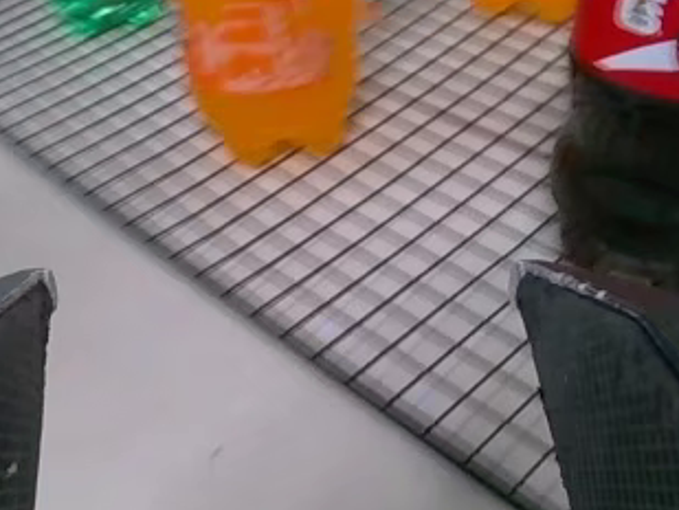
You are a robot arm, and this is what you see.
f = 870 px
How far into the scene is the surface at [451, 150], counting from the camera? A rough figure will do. Approximately 32 centimetres.
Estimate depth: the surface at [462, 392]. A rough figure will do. Approximately 23 centimetres.
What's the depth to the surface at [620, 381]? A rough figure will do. Approximately 8 centimetres.
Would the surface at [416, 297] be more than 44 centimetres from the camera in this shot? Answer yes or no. No.
